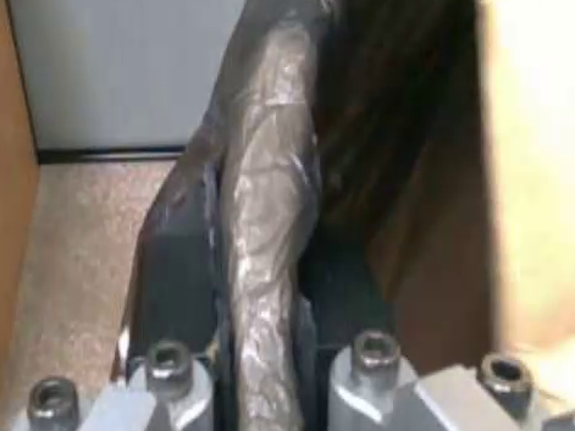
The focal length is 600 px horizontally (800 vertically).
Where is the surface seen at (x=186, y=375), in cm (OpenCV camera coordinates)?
(-1.7, 2.0, 9.8)

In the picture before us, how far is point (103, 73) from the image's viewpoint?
59.1 centimetres

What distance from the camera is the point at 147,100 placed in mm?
623

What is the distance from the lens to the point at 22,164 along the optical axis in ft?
1.755

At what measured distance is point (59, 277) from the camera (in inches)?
20.73

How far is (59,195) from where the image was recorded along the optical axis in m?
0.581

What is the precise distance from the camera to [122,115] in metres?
0.626

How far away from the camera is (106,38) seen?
569 millimetres

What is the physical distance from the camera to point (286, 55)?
4.90 inches

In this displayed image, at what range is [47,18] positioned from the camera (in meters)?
0.542
